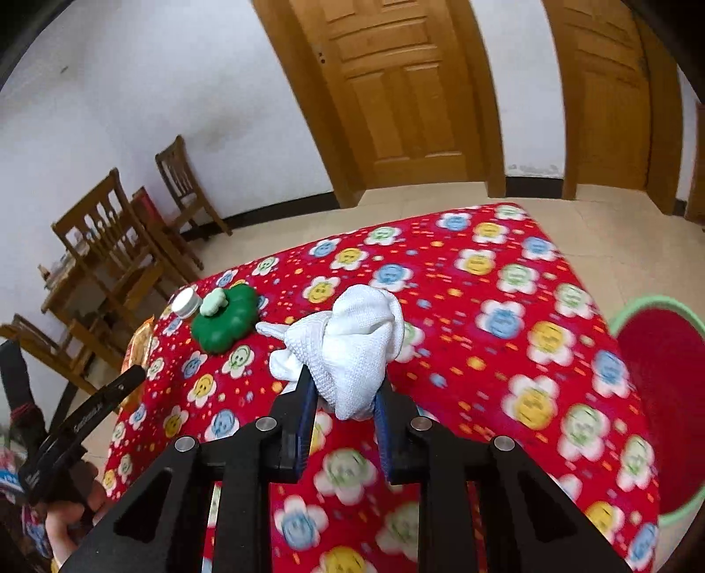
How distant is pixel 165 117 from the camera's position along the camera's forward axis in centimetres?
128.2

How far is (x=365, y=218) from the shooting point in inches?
57.34

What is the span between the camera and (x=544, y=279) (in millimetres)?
198

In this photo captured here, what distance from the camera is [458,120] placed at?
44.87 inches

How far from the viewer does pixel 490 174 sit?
1151 millimetres

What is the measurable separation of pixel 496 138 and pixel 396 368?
133.6 centimetres

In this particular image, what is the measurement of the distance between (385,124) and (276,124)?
0.615 metres

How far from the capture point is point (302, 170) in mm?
1486

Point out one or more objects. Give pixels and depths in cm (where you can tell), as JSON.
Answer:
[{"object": "white cloth wad", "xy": [353, 348], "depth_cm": 11.1}, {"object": "green-rimmed bin", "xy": [651, 309]}]

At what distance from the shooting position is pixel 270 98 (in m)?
1.141

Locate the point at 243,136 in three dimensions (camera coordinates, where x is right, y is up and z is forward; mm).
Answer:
(-639, 1017, 1367)

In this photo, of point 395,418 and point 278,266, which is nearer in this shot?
point 395,418

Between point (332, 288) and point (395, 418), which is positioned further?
point (332, 288)

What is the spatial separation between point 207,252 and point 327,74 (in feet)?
5.071

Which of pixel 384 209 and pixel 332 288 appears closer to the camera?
pixel 332 288

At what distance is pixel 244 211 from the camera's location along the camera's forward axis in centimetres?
186.4

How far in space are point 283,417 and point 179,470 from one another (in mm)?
39

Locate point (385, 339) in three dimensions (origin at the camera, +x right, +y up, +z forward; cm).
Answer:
(1.7, -1.6, 11.7)
